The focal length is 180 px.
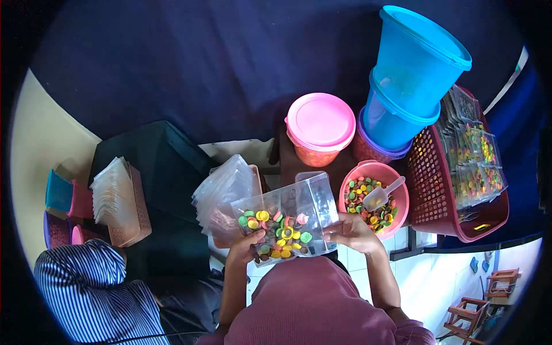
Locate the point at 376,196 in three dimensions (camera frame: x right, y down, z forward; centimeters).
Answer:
(29.5, 9.0, 48.0)

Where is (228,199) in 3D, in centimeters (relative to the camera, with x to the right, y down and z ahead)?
(-20.0, 12.4, 65.7)

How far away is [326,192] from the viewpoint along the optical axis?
0.305 meters

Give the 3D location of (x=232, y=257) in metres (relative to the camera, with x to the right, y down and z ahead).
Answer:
(-0.098, 0.183, 0.316)

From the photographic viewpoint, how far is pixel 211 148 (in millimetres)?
965

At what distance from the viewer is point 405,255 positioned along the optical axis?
946mm

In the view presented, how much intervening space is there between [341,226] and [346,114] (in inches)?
13.04

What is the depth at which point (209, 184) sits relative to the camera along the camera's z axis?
64.3 centimetres

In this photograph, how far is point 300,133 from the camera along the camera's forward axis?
0.488 m

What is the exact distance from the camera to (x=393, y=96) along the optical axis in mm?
312

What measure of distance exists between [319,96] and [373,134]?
203 mm

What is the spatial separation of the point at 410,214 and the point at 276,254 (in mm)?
555

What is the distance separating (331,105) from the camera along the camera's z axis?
0.501m

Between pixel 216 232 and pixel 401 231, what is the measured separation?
1279 mm

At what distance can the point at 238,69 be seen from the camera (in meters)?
0.484

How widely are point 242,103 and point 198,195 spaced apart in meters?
0.390

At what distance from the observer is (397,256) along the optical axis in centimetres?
97.5
